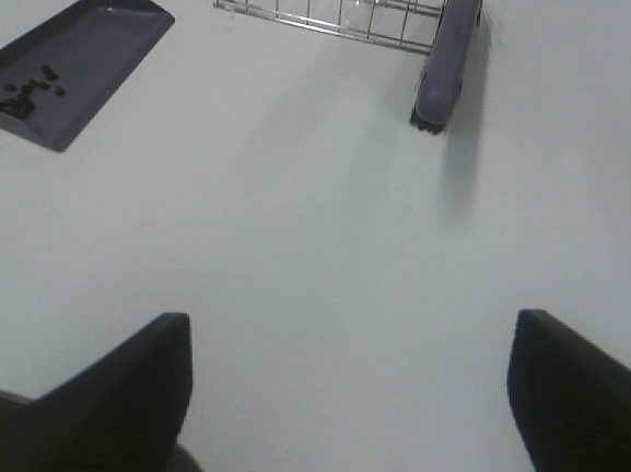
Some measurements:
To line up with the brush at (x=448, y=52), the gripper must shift right.
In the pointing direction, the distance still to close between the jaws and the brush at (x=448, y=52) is 0.342 m.
